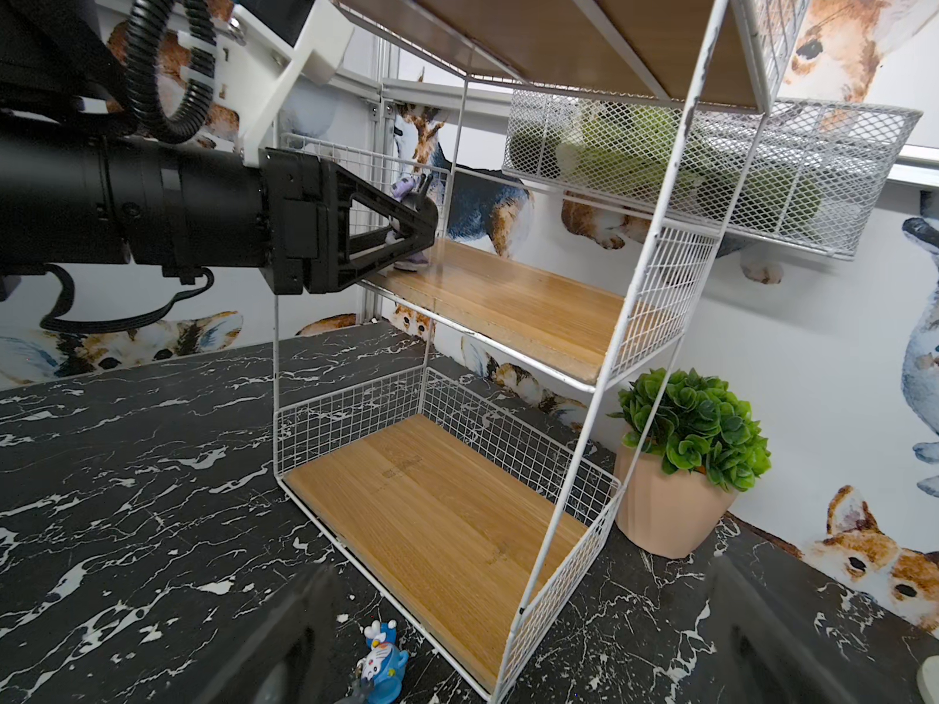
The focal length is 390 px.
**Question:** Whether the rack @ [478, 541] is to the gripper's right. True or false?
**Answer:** false

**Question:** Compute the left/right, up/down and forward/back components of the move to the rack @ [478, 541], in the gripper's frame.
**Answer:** 0.047 m left; 0.243 m down; 0.213 m forward

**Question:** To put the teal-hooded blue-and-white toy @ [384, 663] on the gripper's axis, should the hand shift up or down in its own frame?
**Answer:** down

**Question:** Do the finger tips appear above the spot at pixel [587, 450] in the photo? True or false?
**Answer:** false

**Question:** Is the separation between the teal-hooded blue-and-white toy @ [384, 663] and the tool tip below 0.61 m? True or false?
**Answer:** true

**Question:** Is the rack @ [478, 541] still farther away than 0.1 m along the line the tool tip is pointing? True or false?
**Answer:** true

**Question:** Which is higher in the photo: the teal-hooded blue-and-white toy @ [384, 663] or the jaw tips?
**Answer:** the jaw tips

